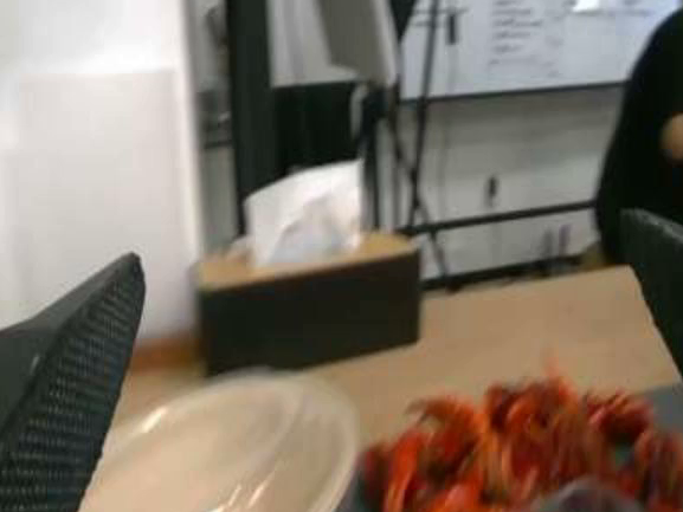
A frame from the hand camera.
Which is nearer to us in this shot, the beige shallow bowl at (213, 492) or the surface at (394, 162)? The beige shallow bowl at (213, 492).
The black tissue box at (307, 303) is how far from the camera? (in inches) 22.2 in.
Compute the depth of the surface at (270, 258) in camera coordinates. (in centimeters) 58.5 cm.
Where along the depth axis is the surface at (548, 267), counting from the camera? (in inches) 120.3 in.
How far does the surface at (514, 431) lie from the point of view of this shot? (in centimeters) 42.1 cm.
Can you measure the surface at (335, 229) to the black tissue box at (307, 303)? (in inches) 2.8 in.
